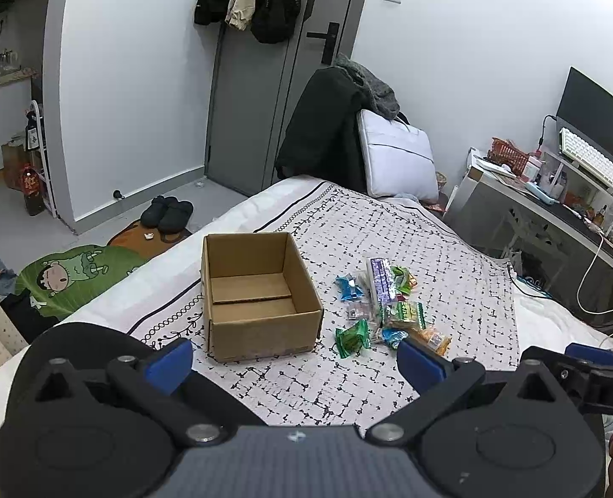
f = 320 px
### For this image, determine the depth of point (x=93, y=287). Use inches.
about 38.3 inches

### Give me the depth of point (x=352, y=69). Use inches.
about 35.9 inches

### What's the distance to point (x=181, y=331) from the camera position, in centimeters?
about 44.5 centimeters

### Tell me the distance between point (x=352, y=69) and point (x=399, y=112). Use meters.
about 0.259 meters

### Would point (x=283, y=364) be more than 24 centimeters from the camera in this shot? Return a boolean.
true

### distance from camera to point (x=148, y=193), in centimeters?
about 149.0 centimeters

